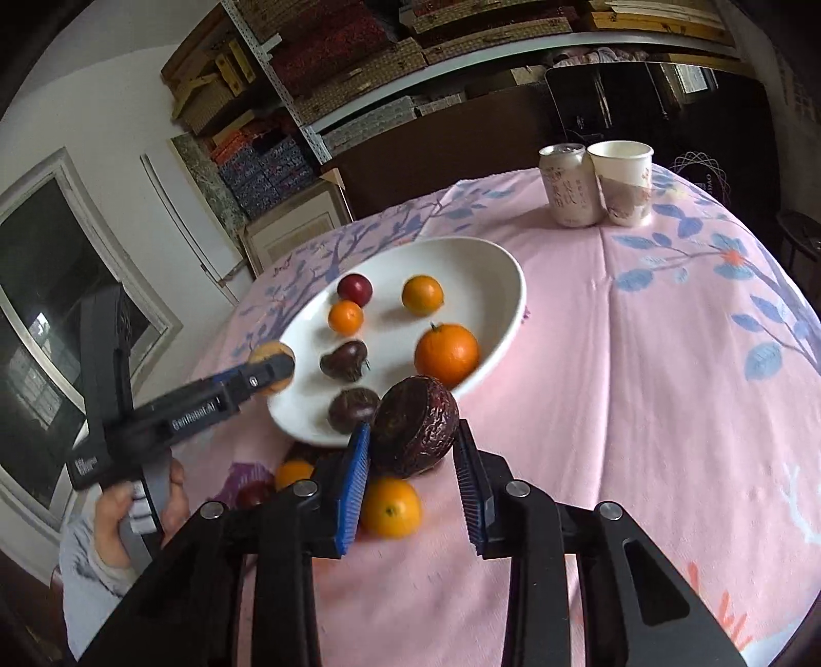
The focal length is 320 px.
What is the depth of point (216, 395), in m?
0.144
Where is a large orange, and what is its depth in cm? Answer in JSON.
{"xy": [446, 355], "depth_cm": 20.0}
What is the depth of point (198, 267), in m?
1.208
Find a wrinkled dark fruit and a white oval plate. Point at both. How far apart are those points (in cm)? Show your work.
Wrinkled dark fruit: at (417, 415), depth ≈ 11.4 cm
White oval plate: at (480, 276), depth ≈ 28.9 cm
Difference in the image plane ≈ 11.2 cm
Depth difference = 28.9 − 11.4 = 17.5 cm
Straight-line distance = √(difference in the image plane² + depth difference²) = √(11.2² + 17.5²) = 20.8 cm
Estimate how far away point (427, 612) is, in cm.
12.5
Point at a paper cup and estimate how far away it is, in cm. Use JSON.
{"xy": [622, 165], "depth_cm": 21.2}
